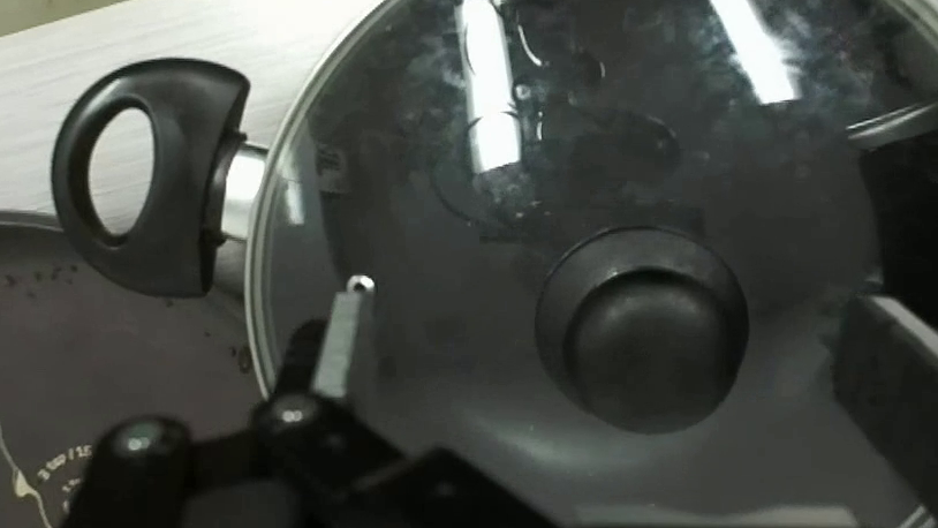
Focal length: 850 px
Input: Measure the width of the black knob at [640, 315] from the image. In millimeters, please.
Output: 57 mm
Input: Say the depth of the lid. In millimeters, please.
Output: 246 mm
